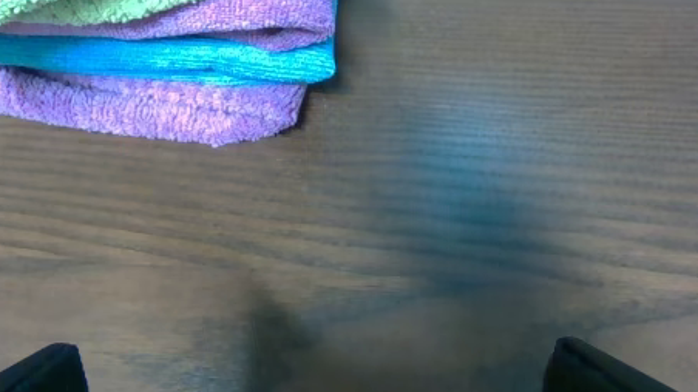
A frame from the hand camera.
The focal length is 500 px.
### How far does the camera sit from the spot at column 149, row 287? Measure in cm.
19

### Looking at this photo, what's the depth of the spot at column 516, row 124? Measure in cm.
22

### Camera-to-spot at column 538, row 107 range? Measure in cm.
22

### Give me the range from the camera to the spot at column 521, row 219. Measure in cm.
20

